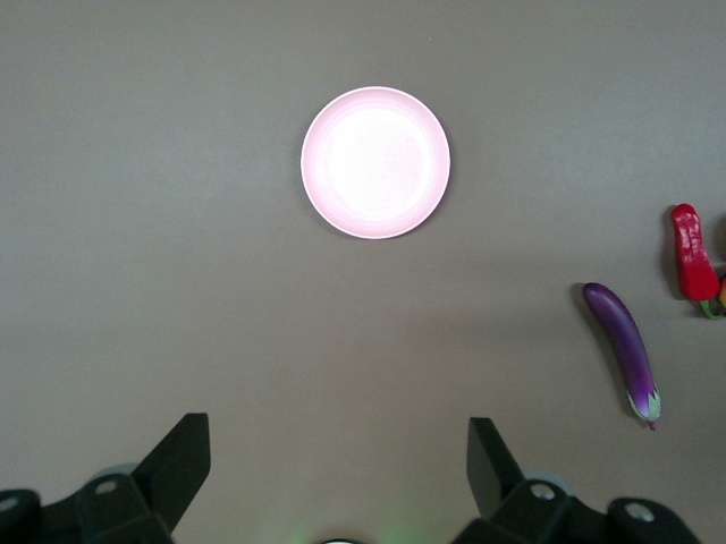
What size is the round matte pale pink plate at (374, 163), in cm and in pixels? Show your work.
Physical span ≈ 19.7 cm
Edge pixels: (322, 215), (428, 110)
Span in the image = √((428 - 322)² + (215 - 110)²) = 149 px
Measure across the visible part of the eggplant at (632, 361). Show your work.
Physical span ≈ 21.6 cm
Edge pixels: (598, 283), (657, 418)
Span in the image = √((657 - 598)² + (418 - 283)²) = 147 px
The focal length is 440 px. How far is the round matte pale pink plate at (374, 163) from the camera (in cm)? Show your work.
Distance from the camera = focal length · physical span / span in the image = 440 · 19.7 / 149 = 58.2 cm
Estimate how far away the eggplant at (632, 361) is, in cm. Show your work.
Distance from the camera = focal length · physical span / span in the image = 440 · 21.6 / 147 = 64.7 cm
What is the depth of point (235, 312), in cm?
64.6
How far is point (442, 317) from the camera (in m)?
0.64
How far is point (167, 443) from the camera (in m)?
0.13
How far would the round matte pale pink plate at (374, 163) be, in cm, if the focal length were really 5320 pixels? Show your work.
Distance from the camera = focal length · physical span / span in the image = 5320 · 19.7 / 149 = 703.4 cm
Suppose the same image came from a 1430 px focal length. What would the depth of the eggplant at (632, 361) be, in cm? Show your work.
Distance from the camera = focal length · physical span / span in the image = 1430 · 21.6 / 147 = 210.1 cm
